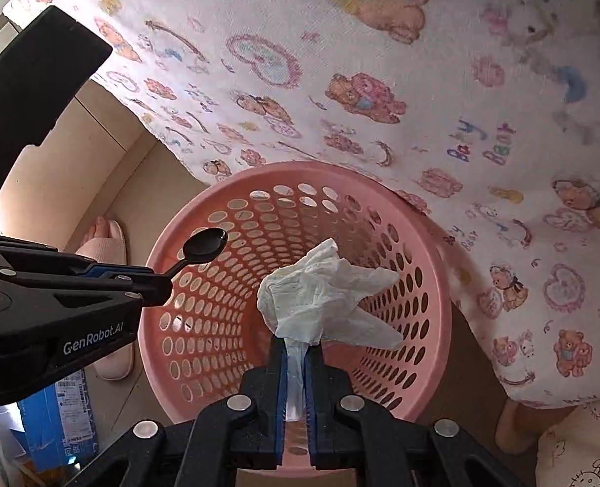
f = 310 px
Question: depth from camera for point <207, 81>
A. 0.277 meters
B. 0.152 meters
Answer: B

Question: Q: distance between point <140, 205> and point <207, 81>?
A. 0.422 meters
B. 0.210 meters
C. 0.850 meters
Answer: A

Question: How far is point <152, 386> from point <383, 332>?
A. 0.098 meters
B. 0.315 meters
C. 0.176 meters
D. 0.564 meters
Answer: C

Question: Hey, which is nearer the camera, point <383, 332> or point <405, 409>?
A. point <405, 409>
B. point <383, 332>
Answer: B

